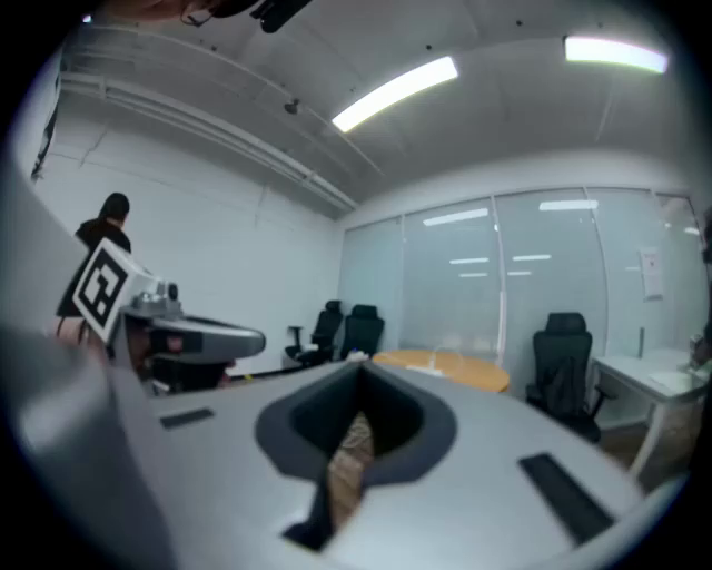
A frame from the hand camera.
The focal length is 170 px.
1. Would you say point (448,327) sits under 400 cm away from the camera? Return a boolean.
True
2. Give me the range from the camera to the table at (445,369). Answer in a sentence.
The table at (445,369) sits 100 cm from the camera.
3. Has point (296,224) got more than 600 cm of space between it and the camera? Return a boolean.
False
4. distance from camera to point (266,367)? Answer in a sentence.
The depth of point (266,367) is 193 cm.
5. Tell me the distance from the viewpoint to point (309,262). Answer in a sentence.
From the viewpoint of this photo, point (309,262) is 252 cm away.
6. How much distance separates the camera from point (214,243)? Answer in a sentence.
Looking through the camera, point (214,243) is about 158 cm away.
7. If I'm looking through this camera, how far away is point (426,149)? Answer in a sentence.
The photo places point (426,149) at a depth of 203 cm.
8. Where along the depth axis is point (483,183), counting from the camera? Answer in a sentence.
From where the picture was taken, point (483,183) is about 149 cm away.
